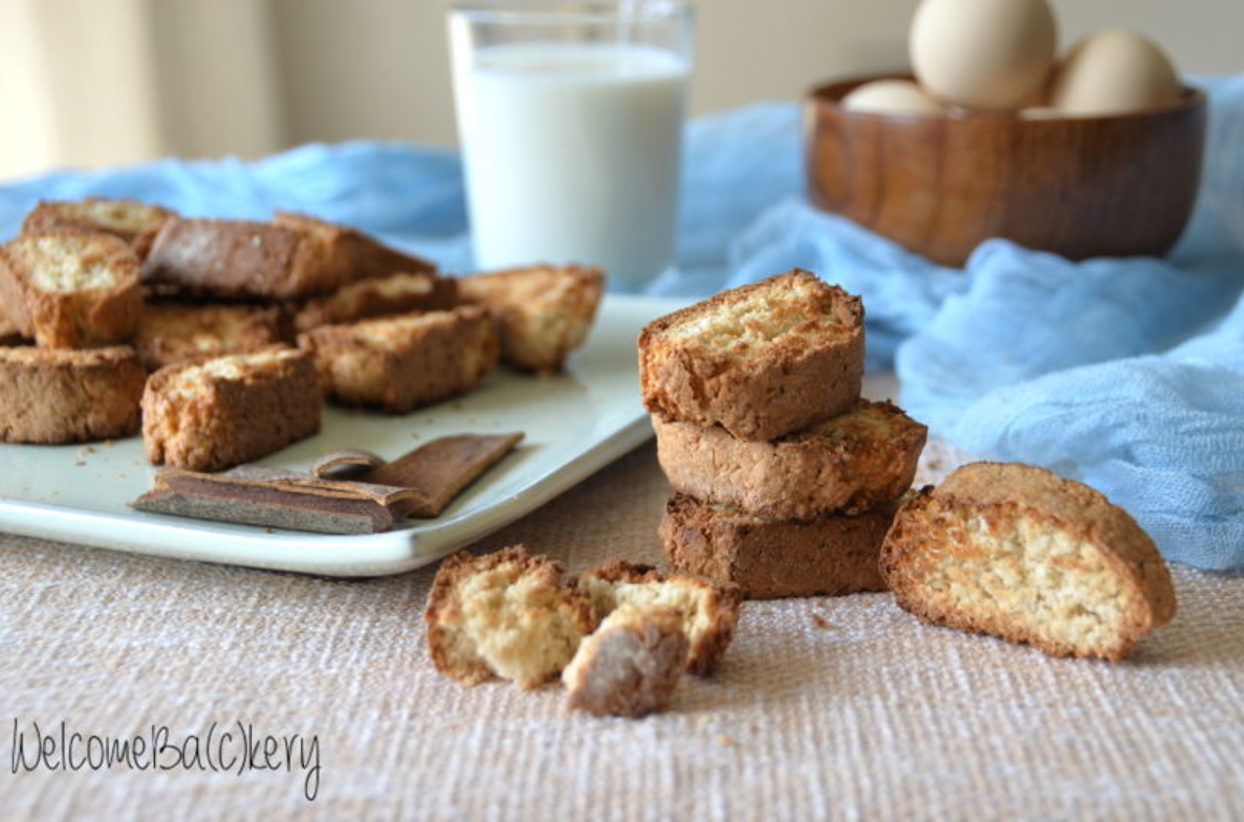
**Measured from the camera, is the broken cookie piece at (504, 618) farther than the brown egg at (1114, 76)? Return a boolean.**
false

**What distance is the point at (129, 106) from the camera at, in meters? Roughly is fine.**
1.05 meters

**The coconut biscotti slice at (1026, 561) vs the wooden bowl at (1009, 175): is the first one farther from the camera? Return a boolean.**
false

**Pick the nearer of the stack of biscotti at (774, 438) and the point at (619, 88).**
the stack of biscotti at (774, 438)

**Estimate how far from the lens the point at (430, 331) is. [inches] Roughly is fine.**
25 inches

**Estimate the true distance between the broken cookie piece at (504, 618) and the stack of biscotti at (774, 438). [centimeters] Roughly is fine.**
8 centimeters

